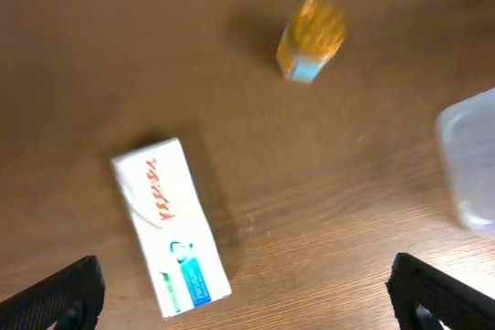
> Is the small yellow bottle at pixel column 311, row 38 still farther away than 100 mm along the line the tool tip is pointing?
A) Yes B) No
A)
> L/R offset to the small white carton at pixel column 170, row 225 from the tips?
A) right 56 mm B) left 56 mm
B)
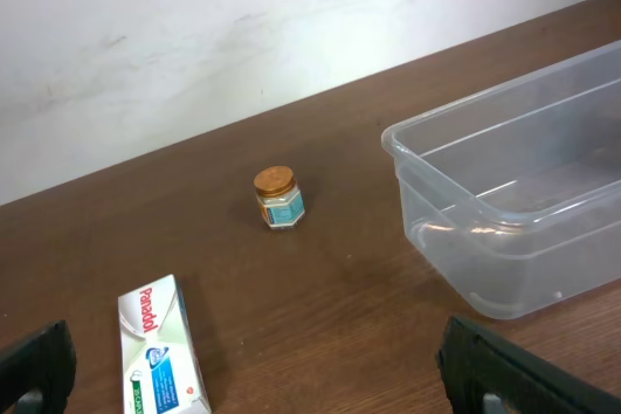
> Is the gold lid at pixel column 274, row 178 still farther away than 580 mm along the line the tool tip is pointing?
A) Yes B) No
B)
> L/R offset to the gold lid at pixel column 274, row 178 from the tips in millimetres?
Right 13 mm
